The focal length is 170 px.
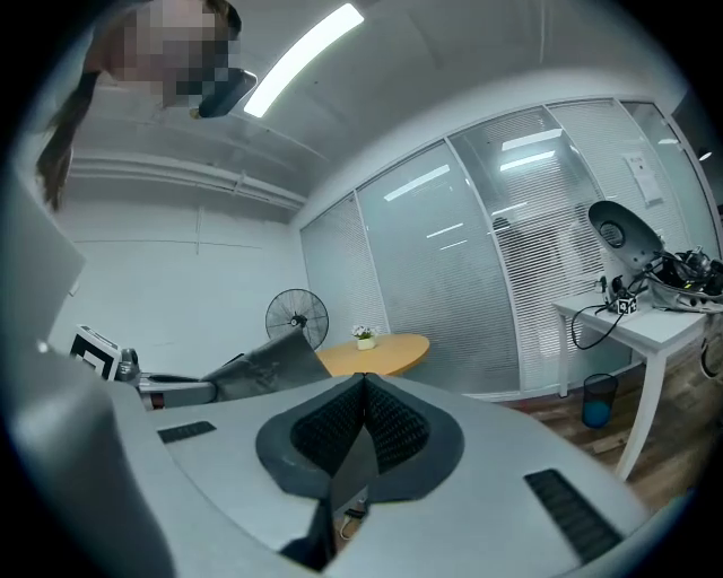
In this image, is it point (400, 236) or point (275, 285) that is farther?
point (275, 285)

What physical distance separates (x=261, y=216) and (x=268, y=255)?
65.6 cm

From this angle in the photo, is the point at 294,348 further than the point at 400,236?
No

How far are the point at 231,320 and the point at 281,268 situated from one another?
0.944 m

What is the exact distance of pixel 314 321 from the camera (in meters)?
2.052

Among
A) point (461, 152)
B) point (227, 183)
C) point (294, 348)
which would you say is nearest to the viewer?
point (294, 348)

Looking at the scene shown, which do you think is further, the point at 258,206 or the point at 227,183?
the point at 258,206

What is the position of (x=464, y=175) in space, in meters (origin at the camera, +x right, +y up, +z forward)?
(0.833, 0.972, 1.144)

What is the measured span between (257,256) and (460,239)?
7.527 feet

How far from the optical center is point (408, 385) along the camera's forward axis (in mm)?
91

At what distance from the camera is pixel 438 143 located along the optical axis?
1218 millimetres

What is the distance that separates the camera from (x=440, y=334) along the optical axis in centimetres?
136.4

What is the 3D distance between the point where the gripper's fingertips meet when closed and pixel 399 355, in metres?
0.870

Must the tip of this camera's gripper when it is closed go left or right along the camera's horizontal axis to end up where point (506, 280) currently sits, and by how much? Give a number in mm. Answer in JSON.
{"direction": "right", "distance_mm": 1055}

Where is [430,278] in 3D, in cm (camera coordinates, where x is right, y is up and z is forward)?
(55.4, 10.8, 138.4)

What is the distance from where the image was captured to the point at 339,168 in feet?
6.178

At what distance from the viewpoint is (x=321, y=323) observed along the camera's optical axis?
209.5 centimetres

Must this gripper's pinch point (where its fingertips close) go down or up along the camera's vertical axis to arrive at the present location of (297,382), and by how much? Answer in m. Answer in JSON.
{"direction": "down", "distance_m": 0.082}

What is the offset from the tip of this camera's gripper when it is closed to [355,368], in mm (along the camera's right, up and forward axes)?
(-47, -352, 729)

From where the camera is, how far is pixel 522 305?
0.988 meters

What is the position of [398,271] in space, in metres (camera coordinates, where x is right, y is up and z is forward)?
(0.302, 0.181, 1.550)

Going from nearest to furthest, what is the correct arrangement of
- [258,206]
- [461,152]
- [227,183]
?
1. [461,152]
2. [227,183]
3. [258,206]

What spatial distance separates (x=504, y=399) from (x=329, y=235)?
248.0cm

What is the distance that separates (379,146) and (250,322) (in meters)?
2.480

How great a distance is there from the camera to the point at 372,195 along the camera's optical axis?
1.653m

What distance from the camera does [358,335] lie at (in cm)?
120.6

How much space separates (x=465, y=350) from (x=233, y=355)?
2273 millimetres
